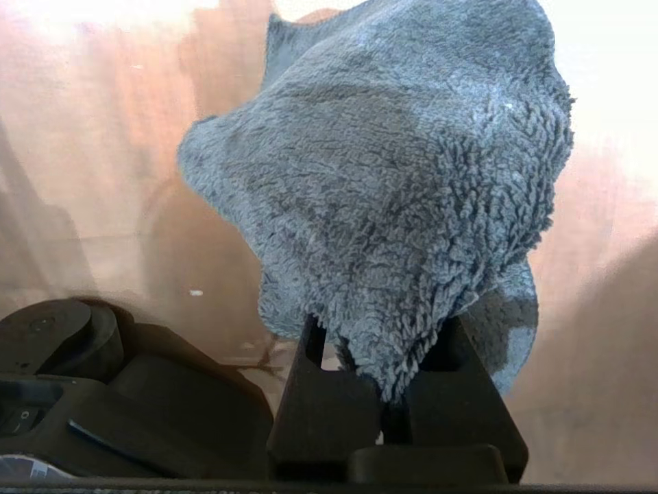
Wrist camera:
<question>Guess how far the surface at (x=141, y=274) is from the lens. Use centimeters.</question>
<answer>The camera is 52 cm from the surface at (x=141, y=274).</answer>
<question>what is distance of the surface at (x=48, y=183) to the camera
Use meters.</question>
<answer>0.48 m, roughly.</answer>
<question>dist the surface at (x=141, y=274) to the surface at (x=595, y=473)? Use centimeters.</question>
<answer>Somewhere around 69 cm.</answer>
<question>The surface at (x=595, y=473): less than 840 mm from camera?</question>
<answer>yes</answer>
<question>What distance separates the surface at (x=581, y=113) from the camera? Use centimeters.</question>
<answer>Maybe 42 cm.</answer>
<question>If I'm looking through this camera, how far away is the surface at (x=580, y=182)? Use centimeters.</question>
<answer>Estimated at 46 cm.</answer>
